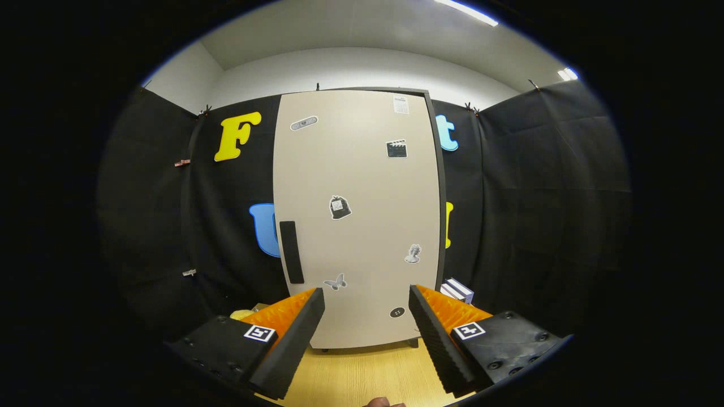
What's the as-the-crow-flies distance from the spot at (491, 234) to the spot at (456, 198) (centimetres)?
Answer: 40.1 centimetres.
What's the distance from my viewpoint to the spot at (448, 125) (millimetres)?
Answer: 1093 millimetres.
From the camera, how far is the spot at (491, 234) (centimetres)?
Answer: 108.2 centimetres.
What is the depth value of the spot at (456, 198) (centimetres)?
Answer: 114.5 centimetres.
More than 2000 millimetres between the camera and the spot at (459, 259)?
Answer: No.
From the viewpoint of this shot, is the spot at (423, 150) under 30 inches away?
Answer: Yes.
